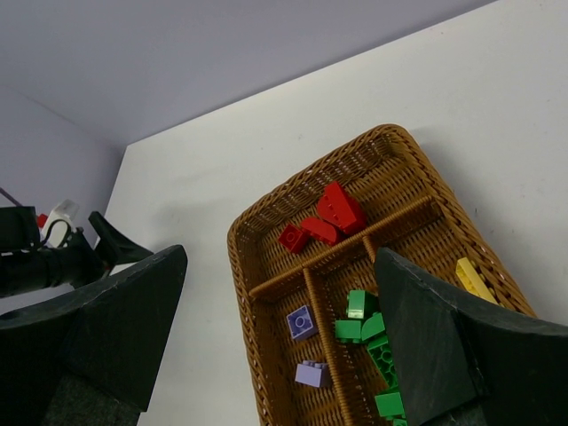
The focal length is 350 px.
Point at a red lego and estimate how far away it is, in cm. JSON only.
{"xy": [293, 237], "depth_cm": 49.0}
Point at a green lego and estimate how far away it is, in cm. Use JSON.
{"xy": [361, 302], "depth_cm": 39.1}
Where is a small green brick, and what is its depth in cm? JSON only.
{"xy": [389, 401], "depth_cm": 33.9}
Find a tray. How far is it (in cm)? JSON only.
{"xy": [417, 217], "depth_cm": 39.8}
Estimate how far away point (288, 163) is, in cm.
59.3
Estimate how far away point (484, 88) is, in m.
0.454
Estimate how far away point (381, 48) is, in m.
0.582
